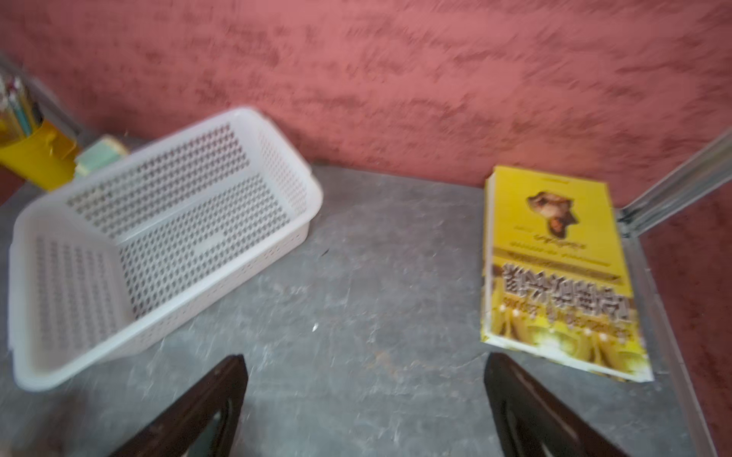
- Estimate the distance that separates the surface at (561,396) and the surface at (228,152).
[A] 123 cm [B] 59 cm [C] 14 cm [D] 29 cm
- B
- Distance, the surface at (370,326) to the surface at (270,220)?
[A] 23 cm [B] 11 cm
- A
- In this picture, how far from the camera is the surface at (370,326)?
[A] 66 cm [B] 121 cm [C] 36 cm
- C
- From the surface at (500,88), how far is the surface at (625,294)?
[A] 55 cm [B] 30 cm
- B
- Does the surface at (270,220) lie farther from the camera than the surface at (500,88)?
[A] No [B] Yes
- B
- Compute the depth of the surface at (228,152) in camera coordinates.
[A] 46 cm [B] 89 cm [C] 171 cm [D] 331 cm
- A
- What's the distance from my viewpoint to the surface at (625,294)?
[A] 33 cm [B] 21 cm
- A
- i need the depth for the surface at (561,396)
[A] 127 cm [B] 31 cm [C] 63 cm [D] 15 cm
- B
